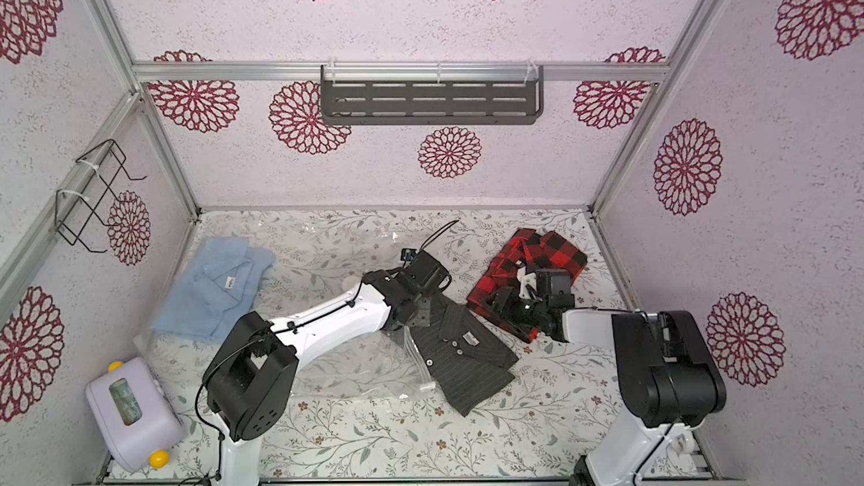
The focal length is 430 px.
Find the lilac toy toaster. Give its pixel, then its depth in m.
(136, 422), 0.765 m
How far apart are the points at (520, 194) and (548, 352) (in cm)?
49.6
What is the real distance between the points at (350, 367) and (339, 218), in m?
0.454
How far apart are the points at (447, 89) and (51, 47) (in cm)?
75.1
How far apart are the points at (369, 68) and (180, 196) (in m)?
0.648
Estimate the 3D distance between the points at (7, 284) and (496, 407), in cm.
86.6
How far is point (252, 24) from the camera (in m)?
0.883
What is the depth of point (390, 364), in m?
0.940
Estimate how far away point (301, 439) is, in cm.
83.5
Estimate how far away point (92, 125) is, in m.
0.847
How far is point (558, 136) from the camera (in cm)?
110.9
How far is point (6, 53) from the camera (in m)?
0.645
